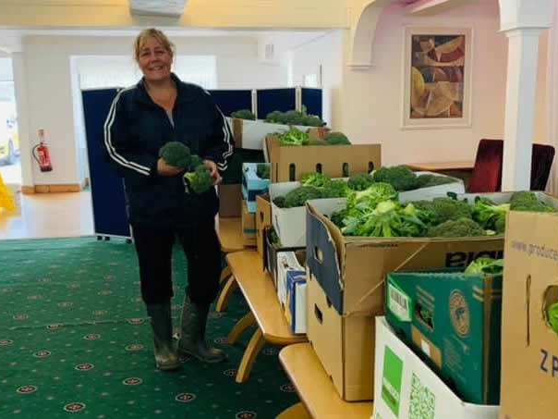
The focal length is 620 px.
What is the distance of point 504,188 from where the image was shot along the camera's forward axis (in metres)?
3.61

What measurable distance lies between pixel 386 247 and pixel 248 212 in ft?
5.27

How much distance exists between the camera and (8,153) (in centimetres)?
1068

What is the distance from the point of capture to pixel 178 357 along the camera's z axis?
9.59 ft

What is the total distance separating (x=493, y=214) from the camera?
159 cm

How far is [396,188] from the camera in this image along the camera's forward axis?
2249mm

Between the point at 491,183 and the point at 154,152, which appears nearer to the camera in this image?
the point at 154,152

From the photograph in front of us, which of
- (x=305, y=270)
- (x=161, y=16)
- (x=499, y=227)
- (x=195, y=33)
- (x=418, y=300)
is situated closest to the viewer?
(x=418, y=300)

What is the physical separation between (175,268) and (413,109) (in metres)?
2.76

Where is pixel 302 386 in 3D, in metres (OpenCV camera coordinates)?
(0.06, 0.42, 1.47)

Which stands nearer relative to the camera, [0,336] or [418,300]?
[418,300]

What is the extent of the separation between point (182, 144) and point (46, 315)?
1.86 meters

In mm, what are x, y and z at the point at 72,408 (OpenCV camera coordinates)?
(-857, 824, 2555)

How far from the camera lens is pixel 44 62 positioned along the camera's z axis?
9008mm

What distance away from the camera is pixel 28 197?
29.3 ft

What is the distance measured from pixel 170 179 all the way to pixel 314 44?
451 centimetres

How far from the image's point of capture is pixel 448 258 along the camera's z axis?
4.32 feet

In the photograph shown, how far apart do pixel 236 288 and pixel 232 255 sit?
1.31 metres

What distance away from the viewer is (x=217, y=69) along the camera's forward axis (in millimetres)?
9701

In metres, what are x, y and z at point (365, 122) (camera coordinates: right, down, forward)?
(0.81, -0.82, 5.79)

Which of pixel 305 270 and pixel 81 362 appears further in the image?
pixel 81 362

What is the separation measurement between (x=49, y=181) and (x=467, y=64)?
639 cm

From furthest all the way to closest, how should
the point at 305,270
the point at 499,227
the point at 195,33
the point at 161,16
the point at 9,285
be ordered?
the point at 195,33
the point at 161,16
the point at 9,285
the point at 305,270
the point at 499,227
